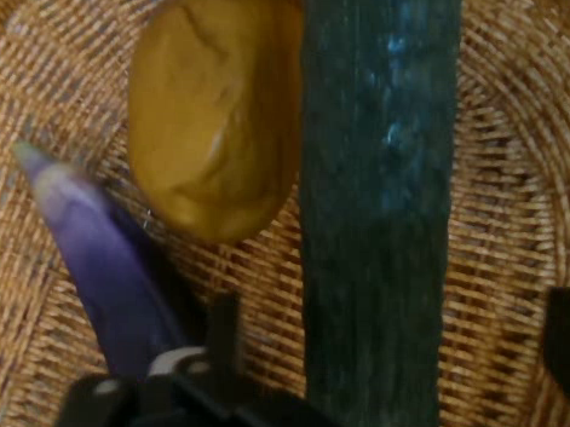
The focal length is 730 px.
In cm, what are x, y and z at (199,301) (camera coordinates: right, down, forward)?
(-3.1, 3.2, 26.2)

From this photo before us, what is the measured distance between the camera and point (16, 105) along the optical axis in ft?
0.862

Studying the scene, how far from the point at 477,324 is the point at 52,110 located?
17.1cm

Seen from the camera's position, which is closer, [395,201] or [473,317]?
[395,201]

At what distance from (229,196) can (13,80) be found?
9.7 centimetres

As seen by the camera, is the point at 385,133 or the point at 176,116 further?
the point at 176,116

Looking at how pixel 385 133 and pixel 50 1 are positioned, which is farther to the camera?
pixel 50 1

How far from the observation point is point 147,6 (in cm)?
26.4

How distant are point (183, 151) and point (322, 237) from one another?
6.3 centimetres

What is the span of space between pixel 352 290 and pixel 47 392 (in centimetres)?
15.3

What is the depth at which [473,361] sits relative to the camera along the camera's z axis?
0.248m

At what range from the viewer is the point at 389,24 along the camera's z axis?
164mm

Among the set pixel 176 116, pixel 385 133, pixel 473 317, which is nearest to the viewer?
pixel 385 133

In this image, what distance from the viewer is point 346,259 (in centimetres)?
17.2

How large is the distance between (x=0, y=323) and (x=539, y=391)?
7.54 inches

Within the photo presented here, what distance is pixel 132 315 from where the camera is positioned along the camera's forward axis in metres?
0.240

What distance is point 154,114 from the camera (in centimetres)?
22.4

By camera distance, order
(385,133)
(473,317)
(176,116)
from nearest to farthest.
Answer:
1. (385,133)
2. (176,116)
3. (473,317)

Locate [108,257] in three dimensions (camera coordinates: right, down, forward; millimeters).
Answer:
(-59, 15, 244)

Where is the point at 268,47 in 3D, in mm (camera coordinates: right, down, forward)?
(-5, -52, 226)

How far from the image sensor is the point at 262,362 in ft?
0.856

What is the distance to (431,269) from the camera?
0.568ft

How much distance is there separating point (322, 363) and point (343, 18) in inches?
3.21
